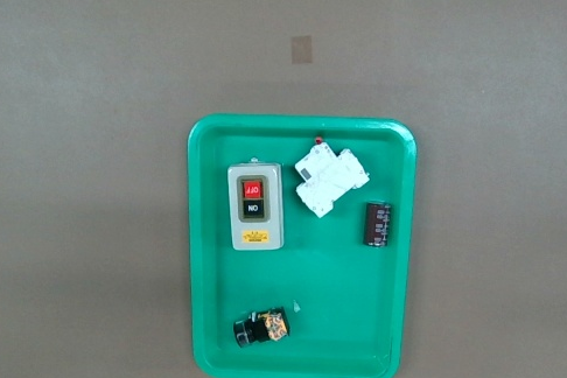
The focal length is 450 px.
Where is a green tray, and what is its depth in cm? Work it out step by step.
Pixel: (345, 284)
Edge pixels: (191, 246), (409, 253)
Apparent span = sqrt((409 - 191)^2 + (253 - 246)^2) = 218 px
True span: about 26.3 cm
Depth = focal length * true span / apparent span = 450 * 26.3 / 218 = 54.3 cm
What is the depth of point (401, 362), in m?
0.604
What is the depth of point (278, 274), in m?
0.582
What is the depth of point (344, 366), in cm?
59.1
